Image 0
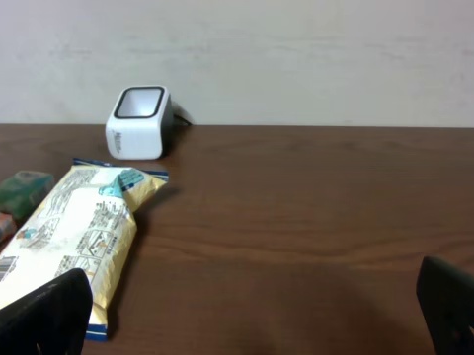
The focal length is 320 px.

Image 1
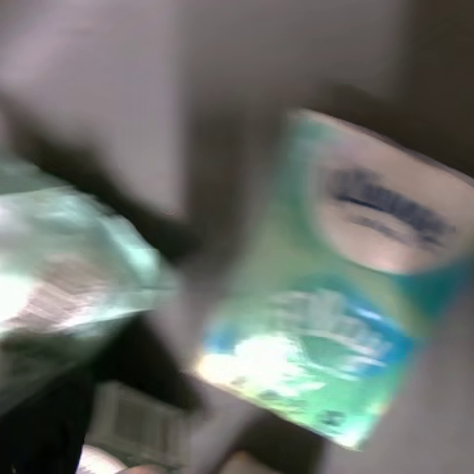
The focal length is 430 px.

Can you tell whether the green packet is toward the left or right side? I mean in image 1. right
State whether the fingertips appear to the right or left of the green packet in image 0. right
